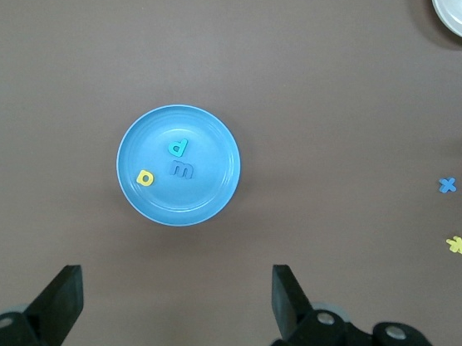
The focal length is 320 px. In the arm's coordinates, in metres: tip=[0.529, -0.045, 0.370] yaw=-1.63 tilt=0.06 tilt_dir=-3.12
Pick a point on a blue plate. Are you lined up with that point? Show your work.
Blue plate: pixel (178, 158)
Spot straight below the gripper: (191, 155)
Offset right in the image: about -0.022 m
Offset up in the image: about -0.005 m
Image right, in the arm's axes = (cos(yaw), sin(yaw)) = (cos(-1.63), sin(-1.63)) = (-0.059, -0.998)
Image up, in the arm's axes = (-sin(yaw), cos(yaw)) = (0.998, -0.059)
Move = offset right * image right + offset up * image up = -0.022 * (-0.059, -0.998) + (-0.005) * (0.998, -0.059) = (-0.004, 0.022) m
Target = tip + move = (0.529, -0.045) + (-0.004, 0.022) = (0.525, -0.023) m
Distance to move = sqrt((-0.004)^2 + 0.022^2) = 0.022 m
Lined up (within 0.02 m)? 0.022 >= 0.02, so no
